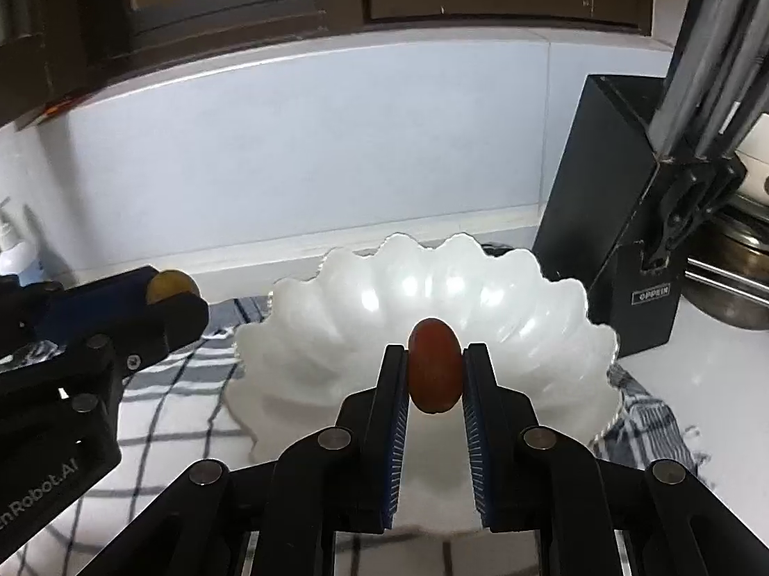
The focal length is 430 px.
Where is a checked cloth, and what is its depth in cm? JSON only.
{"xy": [165, 403], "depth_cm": 31.4}
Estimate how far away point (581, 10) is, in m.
0.43
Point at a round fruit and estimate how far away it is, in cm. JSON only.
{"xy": [172, 285], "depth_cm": 13.8}
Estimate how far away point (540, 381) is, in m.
0.32
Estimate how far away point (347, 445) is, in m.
0.07
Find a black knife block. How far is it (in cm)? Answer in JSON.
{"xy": [610, 209], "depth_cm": 29.7}
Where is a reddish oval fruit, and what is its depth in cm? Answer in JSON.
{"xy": [436, 365], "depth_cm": 11.7}
